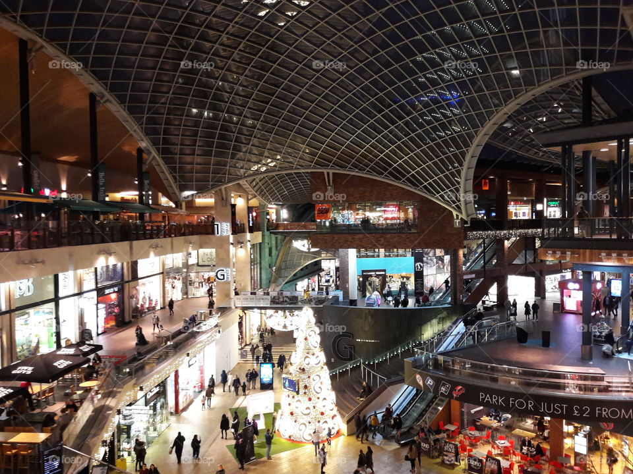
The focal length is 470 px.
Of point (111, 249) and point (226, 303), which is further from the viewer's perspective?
point (226, 303)

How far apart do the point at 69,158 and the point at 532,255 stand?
46111 millimetres

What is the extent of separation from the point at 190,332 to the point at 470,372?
58.3ft

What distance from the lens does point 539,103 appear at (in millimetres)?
38031

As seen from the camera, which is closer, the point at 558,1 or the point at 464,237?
the point at 558,1

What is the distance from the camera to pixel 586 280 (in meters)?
25.7

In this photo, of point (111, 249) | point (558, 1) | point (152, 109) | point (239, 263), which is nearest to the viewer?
point (558, 1)

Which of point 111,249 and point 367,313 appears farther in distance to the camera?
point 367,313

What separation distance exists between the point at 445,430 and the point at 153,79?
95.9ft

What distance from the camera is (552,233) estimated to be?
2566 centimetres

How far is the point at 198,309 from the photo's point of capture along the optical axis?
42438mm

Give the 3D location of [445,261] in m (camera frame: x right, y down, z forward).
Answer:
(14.67, 2.74, 53.94)

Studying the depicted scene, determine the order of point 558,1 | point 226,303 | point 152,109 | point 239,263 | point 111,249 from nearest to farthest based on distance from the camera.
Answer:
1. point 558,1
2. point 111,249
3. point 152,109
4. point 226,303
5. point 239,263

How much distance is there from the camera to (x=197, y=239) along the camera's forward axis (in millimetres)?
42875

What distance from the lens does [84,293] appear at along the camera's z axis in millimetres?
30953

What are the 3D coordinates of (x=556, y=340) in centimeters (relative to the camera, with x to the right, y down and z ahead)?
(1467, 636, 2902)

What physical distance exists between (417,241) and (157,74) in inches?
970

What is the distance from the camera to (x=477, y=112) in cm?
3253

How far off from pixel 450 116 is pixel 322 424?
2276 cm

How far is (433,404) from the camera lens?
27.1m

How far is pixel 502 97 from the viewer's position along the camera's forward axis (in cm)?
3002

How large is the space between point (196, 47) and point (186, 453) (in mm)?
24922

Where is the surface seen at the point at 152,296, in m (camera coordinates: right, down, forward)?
(-14.66, 5.34, 42.41)
